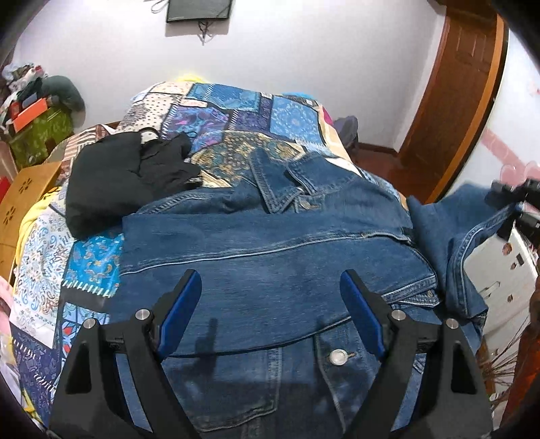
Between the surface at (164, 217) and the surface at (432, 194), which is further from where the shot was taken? The surface at (432, 194)
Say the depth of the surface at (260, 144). 0.376 m
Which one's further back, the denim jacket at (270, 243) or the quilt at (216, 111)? The quilt
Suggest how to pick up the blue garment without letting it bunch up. Grip both shoulders and lift slowly.
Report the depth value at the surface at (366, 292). 0.085 m
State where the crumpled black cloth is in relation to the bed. The black cloth is lying on top of the bed, on its left side.
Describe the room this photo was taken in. It is a bedroom with pale walls and a brown wooden door.
